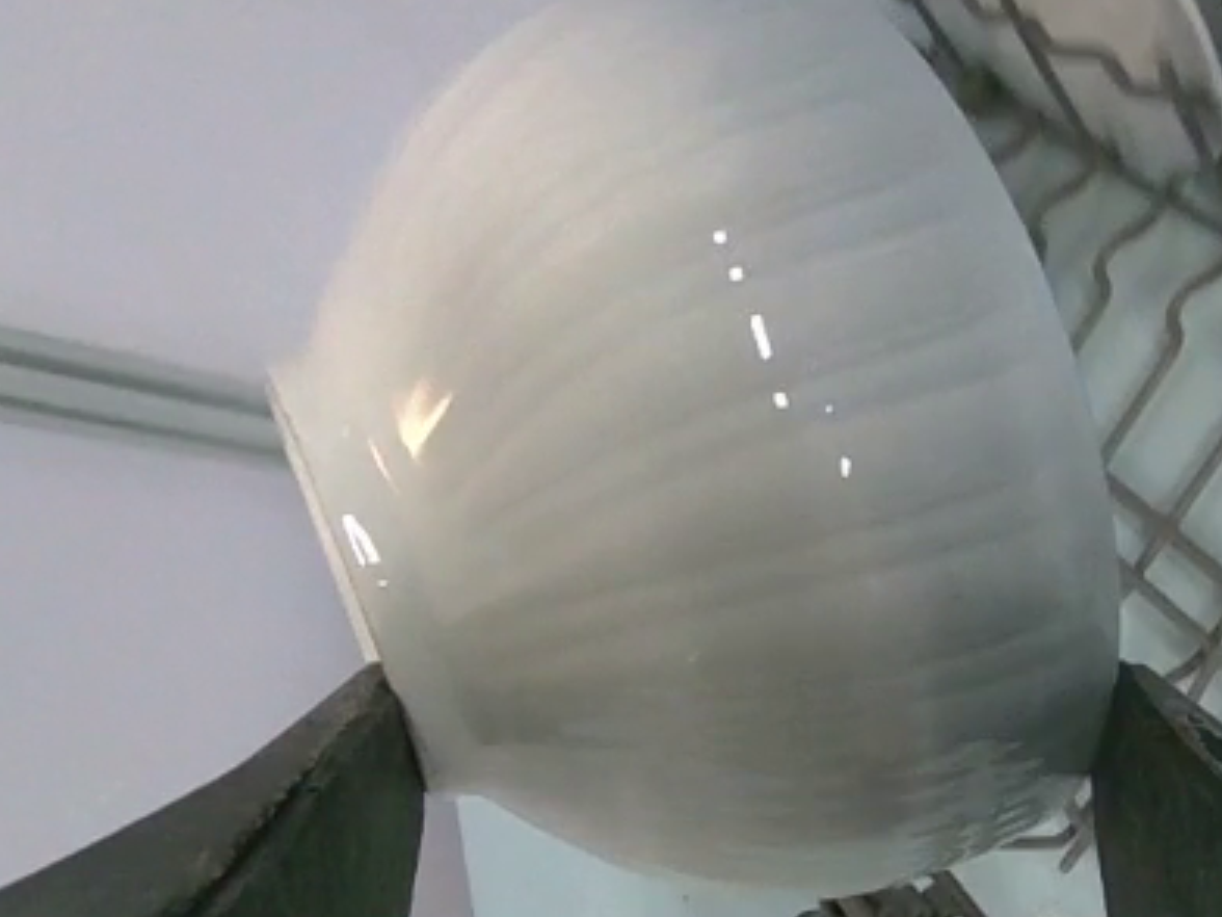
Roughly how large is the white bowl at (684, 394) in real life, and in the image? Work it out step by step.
Real span ≈ 9.1 cm
Edge pixels: (528, 23), (873, 886)
Span in pixels = √((873 - 528)² + (886 - 23)²) = 929 px
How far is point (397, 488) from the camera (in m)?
0.12
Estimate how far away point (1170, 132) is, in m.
0.33
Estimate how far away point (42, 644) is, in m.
0.57
